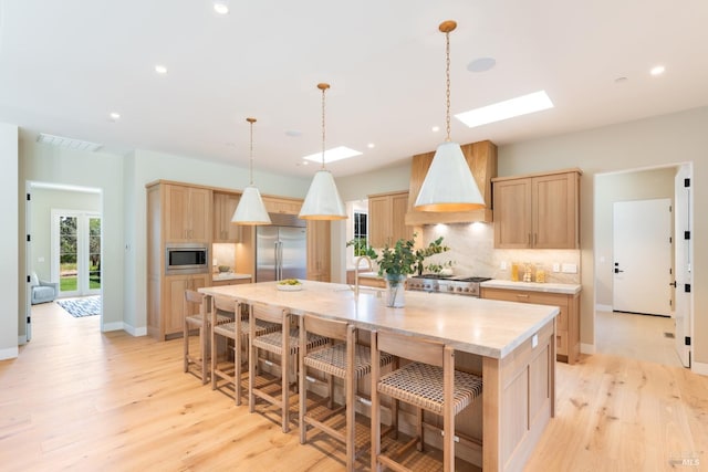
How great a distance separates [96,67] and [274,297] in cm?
238

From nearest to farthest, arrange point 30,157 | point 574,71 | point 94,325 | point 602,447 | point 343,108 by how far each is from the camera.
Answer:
point 602,447, point 574,71, point 343,108, point 30,157, point 94,325

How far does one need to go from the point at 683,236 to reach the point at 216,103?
17.8ft

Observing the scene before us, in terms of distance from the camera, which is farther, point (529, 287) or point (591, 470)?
point (529, 287)

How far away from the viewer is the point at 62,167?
16.5 ft

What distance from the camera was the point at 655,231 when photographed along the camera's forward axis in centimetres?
624

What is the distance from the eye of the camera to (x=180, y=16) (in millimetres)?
2156

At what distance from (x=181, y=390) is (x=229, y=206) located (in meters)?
3.43

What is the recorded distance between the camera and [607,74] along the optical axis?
2863 mm

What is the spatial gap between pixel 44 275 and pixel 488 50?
34.4ft

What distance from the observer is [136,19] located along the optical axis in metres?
2.19

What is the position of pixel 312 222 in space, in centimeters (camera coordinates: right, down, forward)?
(-85, -27, 700)

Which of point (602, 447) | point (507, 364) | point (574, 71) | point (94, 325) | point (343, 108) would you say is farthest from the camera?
point (94, 325)

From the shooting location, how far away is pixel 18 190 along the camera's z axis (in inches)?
176

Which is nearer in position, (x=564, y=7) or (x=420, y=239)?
(x=564, y=7)

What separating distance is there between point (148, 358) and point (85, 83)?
3047mm

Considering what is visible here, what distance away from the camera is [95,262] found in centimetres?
897

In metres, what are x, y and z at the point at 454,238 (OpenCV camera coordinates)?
(1.58, 0.03, 5.40)

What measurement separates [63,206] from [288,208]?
6.16 meters

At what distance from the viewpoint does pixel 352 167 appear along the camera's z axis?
6289 mm

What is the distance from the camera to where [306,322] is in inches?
93.7

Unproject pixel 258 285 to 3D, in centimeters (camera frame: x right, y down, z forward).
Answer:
(-110, 57, 395)

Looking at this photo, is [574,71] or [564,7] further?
[574,71]
